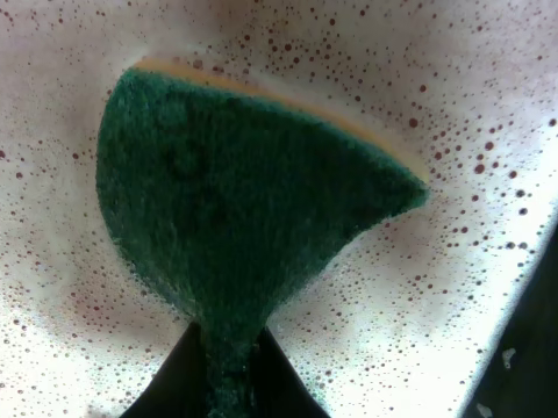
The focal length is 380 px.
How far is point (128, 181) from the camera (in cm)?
8.6
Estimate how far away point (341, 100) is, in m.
0.08
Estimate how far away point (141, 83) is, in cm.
8.1
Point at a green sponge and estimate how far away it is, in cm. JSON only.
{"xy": [235, 221], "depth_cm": 8.3}
